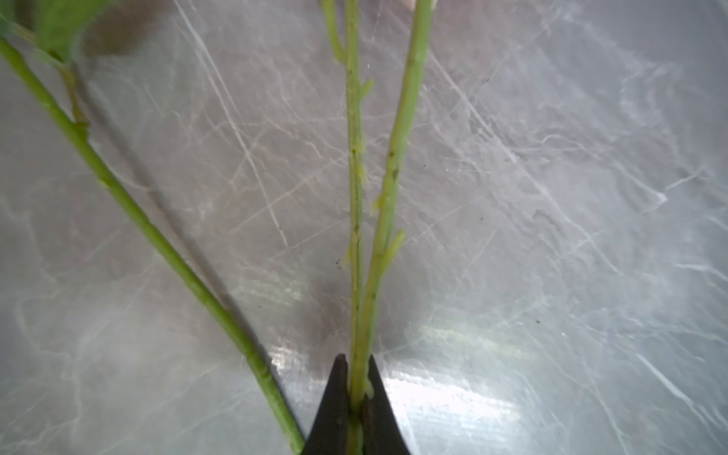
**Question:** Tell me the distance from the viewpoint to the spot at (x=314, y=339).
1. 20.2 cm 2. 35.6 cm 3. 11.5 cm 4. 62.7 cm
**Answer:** 3.

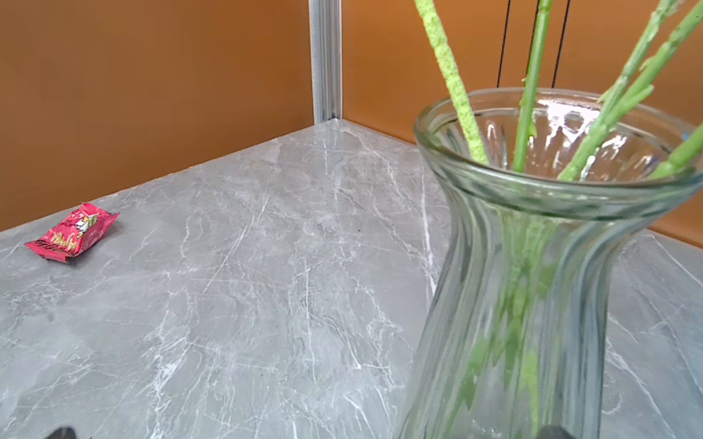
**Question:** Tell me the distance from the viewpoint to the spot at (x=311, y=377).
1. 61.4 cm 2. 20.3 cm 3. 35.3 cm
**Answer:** 3.

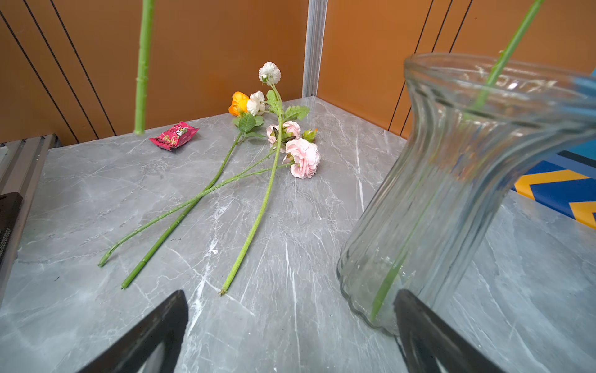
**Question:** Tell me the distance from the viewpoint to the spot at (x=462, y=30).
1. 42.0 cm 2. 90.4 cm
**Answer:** 1.

